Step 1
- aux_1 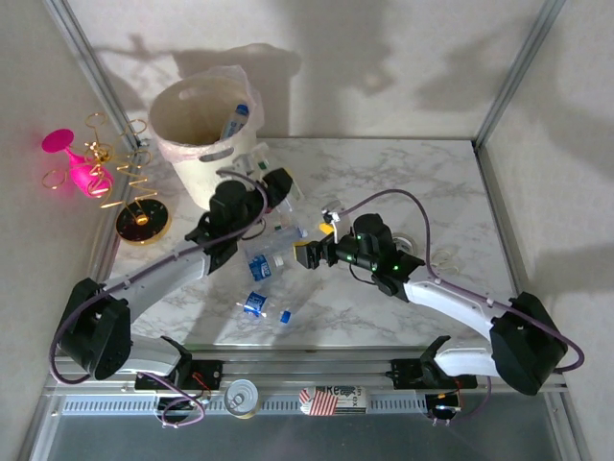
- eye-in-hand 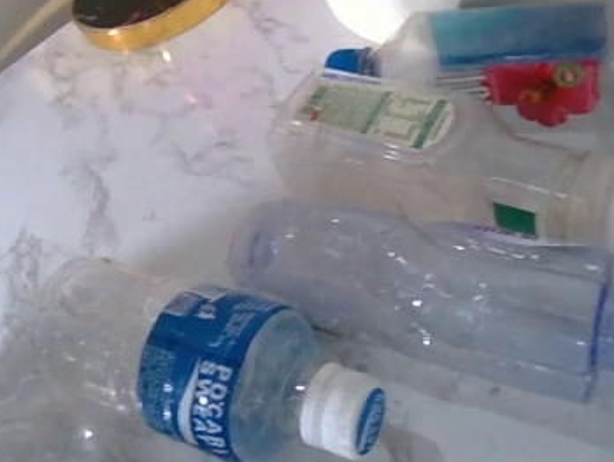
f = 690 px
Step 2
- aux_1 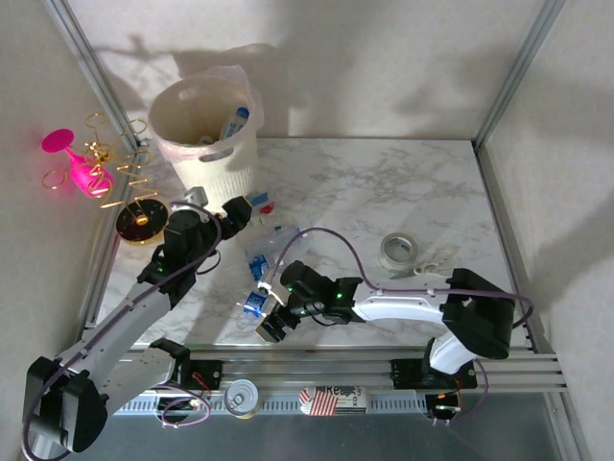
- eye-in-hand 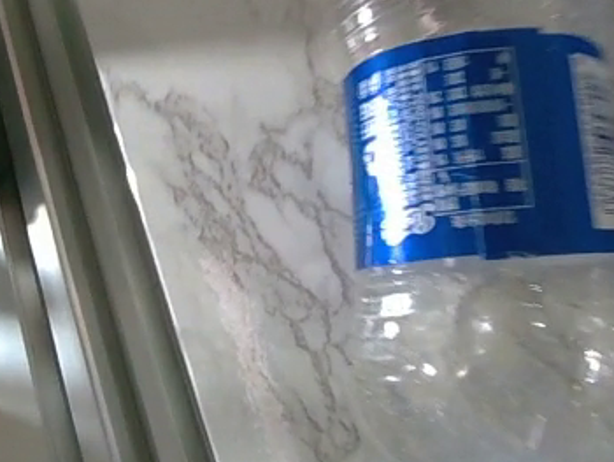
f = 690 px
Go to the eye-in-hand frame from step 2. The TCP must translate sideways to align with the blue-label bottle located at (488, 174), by 3.1 cm to the right.
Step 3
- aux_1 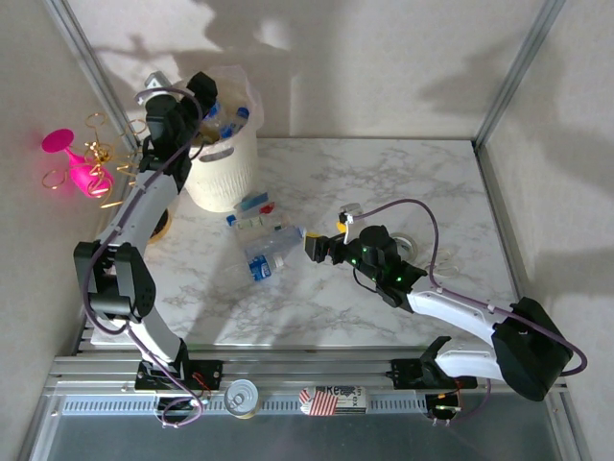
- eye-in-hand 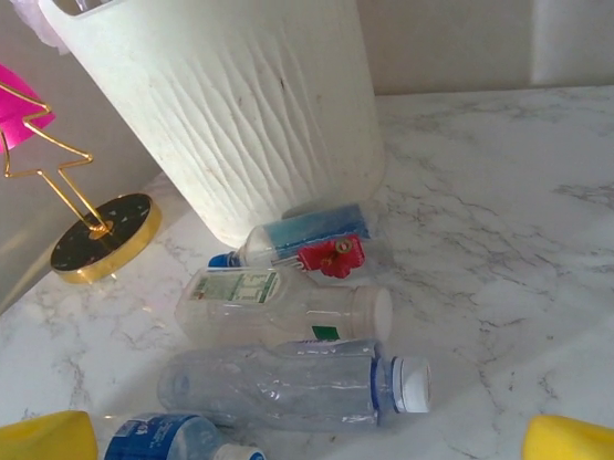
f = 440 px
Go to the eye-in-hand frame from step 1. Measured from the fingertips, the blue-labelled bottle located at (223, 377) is 16.4 cm away.
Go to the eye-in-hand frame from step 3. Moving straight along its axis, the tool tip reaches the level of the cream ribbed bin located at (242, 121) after 28.3 cm.
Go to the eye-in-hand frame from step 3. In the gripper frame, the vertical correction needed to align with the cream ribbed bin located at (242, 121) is 3.6 cm up.
